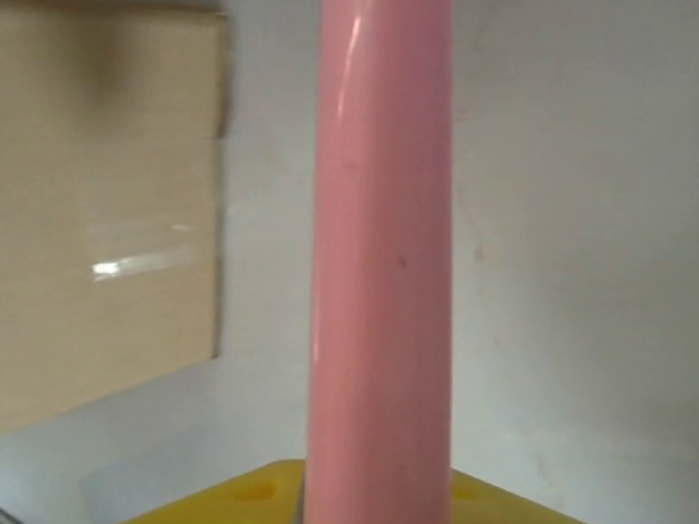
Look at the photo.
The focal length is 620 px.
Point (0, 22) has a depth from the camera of 15.0 centimetres.
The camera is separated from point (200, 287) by 22.8 centimetres.
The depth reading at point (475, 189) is 15.1 centimetres.
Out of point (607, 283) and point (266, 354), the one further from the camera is point (266, 354).
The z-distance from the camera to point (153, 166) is 19.9 centimetres.
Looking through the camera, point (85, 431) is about 37.6 centimetres away.
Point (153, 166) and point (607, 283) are 14.1 centimetres apart.
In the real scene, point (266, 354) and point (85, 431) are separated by 21.1 centimetres, point to point.
